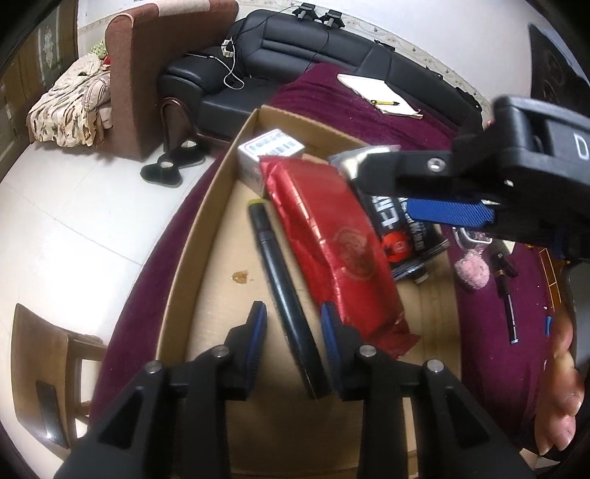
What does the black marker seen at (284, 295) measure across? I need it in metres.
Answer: 0.015 metres
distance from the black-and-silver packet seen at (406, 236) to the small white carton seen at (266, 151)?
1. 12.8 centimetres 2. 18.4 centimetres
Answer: 1.
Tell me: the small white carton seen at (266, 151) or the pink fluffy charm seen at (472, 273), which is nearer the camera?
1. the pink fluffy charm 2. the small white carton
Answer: 2.
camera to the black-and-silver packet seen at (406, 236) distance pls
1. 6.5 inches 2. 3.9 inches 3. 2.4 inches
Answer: 1.
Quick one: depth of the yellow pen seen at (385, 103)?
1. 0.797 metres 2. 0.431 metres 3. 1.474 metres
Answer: 2.
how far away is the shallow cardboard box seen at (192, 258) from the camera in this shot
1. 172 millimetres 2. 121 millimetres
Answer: 2.
